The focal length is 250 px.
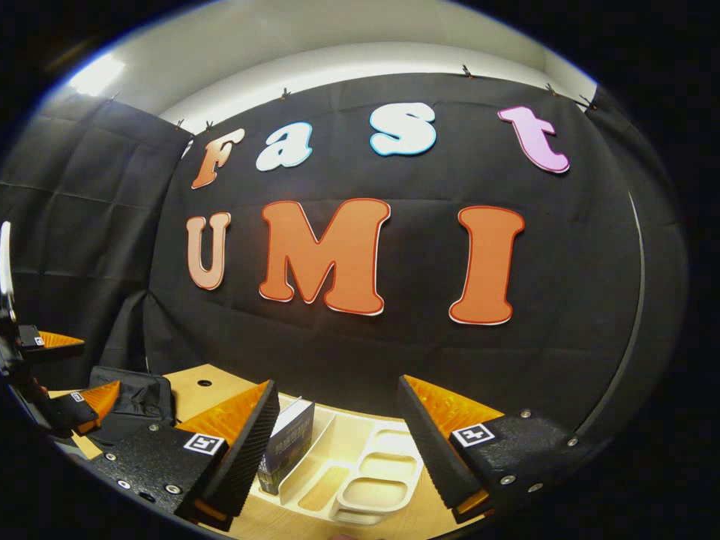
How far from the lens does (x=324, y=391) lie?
2.031ft

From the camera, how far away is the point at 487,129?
47.2 cm

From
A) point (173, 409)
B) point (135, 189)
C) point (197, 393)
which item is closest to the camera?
point (173, 409)

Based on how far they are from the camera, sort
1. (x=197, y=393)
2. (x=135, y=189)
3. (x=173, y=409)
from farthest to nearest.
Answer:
(x=135, y=189)
(x=197, y=393)
(x=173, y=409)

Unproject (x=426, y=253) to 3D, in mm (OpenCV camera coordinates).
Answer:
(148, -43, 520)

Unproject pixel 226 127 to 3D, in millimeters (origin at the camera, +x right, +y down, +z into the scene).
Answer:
(-571, -746, 785)

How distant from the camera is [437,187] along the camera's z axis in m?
0.512

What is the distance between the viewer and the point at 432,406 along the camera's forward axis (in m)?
0.102

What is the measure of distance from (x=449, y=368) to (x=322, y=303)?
1.223 feet

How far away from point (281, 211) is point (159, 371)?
3.373 ft

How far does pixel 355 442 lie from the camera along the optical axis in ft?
1.111

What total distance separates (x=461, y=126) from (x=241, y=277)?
0.810 metres

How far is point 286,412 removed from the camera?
0.299 m

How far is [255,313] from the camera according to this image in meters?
0.661

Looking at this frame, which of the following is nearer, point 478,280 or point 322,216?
point 478,280

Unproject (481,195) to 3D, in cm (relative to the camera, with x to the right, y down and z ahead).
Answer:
(28.4, -19.4, 48.3)

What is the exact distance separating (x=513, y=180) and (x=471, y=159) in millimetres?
119

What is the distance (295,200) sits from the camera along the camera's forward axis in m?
0.616

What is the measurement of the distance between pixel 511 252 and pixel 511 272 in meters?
0.051

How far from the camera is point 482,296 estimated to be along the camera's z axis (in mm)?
490

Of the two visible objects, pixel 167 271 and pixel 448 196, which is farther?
pixel 167 271

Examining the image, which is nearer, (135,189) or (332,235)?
(332,235)

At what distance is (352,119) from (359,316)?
0.645 meters
